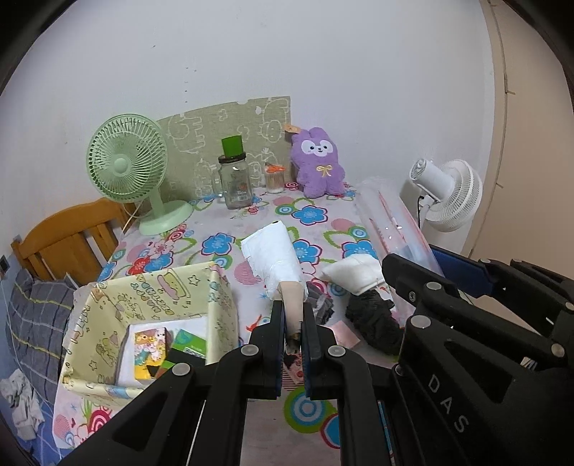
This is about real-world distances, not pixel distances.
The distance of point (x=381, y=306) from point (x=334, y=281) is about 8 cm.
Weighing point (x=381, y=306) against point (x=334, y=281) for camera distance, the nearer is point (x=381, y=306).
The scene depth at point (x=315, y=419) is 18 cm.
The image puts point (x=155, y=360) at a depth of 21 cm.
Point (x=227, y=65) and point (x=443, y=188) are 79 cm apart.
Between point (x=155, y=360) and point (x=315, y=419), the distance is 20 cm.
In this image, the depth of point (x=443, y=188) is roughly 60 cm.
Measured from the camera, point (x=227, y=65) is 44 cm away.
